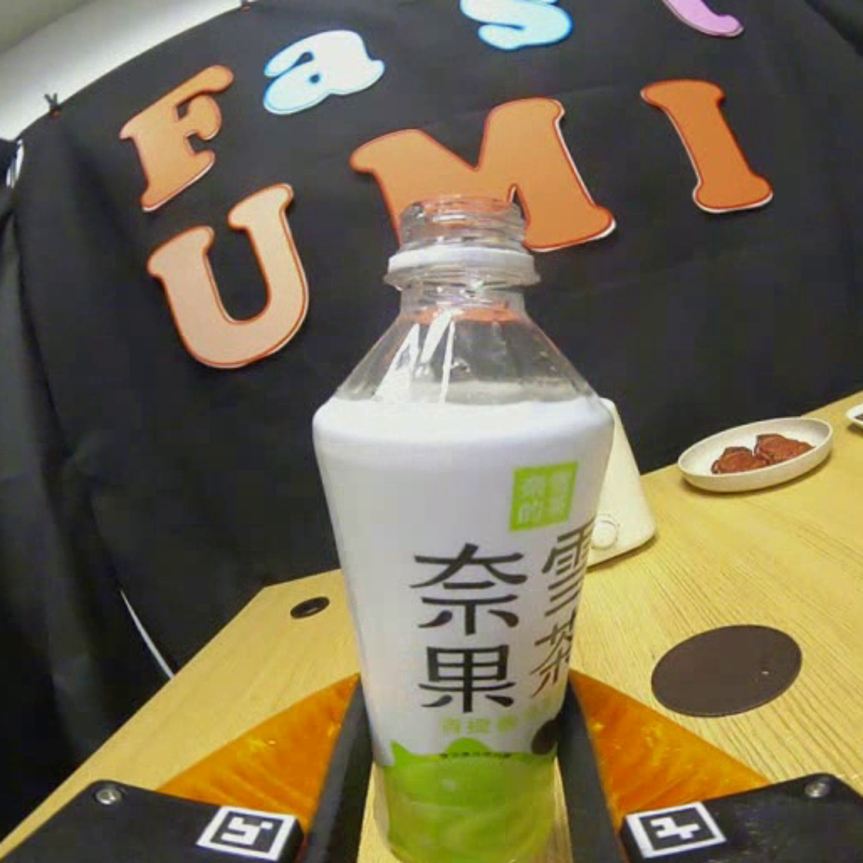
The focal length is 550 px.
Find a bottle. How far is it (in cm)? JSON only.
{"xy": [462, 432], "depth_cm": 8.2}
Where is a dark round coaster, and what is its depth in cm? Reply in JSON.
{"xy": [731, 667], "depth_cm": 24.2}
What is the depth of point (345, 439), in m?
0.088
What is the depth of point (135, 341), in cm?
80.3
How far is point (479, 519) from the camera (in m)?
0.086
